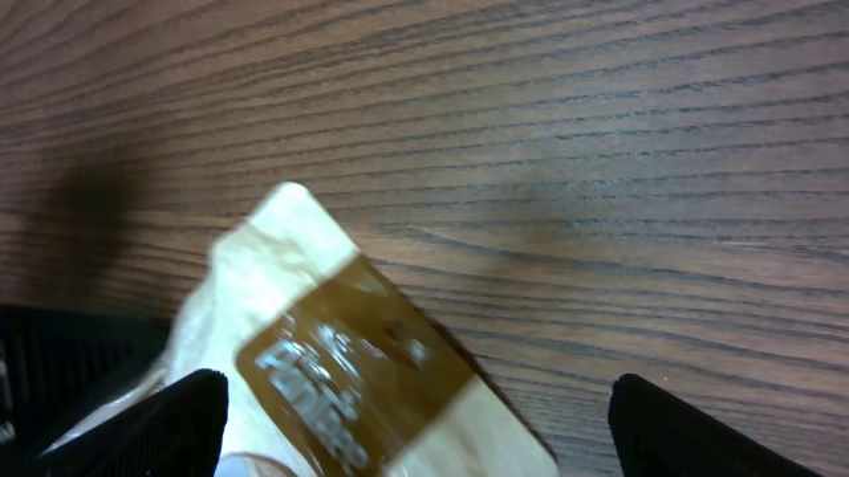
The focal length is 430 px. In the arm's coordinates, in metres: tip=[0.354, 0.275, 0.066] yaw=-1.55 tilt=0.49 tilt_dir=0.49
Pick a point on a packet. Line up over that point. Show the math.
Packet: pixel (361, 402)
Going straight down, the gripper lands at: (465, 328)
Error right in the image ~ -0.041 m
Error up in the image ~ -0.031 m
Image right, in the arm's axes = (cos(yaw), sin(yaw)) = (cos(-1.55), sin(-1.55)) = (0.021, -1.000)
Image up, in the arm's axes = (-sin(yaw), cos(yaw)) = (1.000, 0.021)
Move = error right * image right + error up * image up = -0.041 * (0.021, -1.000) + (-0.031) * (1.000, 0.021) = (-0.032, 0.040) m
Goal = tip + move = (0.354, 0.275) + (-0.032, 0.040) = (0.322, 0.315) m
Length of the move = sqrt((-0.032)**2 + 0.040**2) = 0.051 m
Lined up before the move (within 0.02 m)? 0.051 >= 0.02, so no
